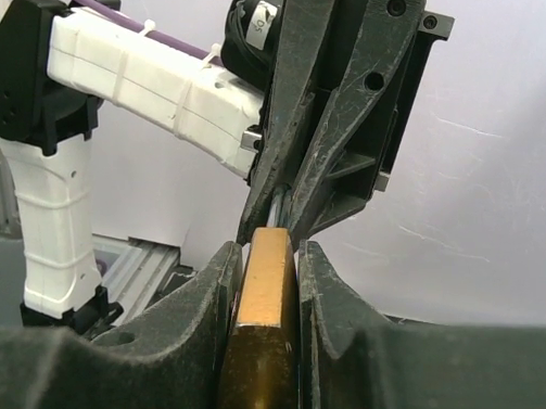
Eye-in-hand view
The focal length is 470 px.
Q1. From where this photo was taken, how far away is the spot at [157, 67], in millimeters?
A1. 338 mm.

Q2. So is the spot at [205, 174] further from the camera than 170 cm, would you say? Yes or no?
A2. No.

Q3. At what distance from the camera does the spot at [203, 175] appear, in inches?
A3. 30.6 in.

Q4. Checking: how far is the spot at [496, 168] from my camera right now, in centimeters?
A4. 68.8 cm.

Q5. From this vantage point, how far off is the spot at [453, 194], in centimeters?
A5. 71.9 cm.

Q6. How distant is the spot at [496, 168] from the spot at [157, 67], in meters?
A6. 0.546 m.

